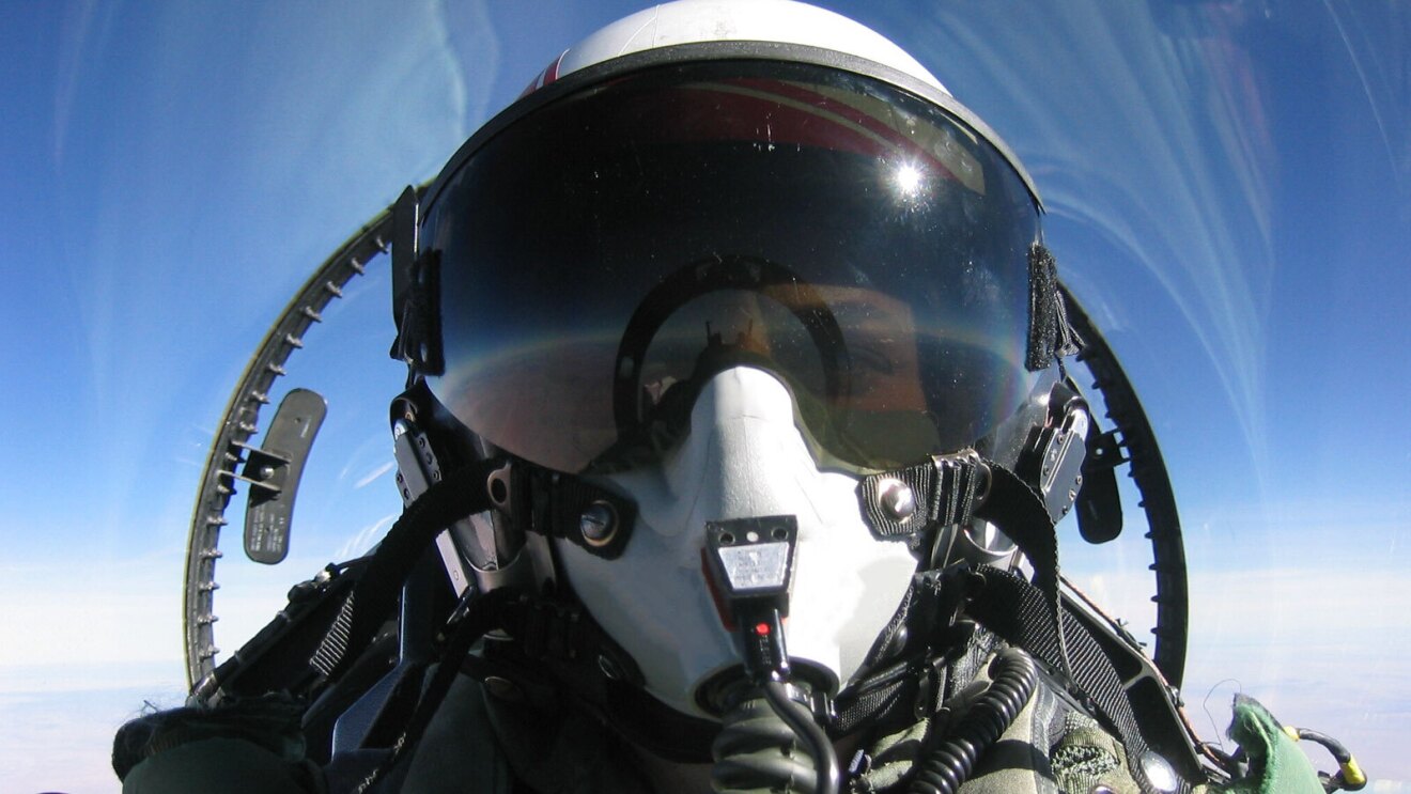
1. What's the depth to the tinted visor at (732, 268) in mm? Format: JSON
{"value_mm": 459}
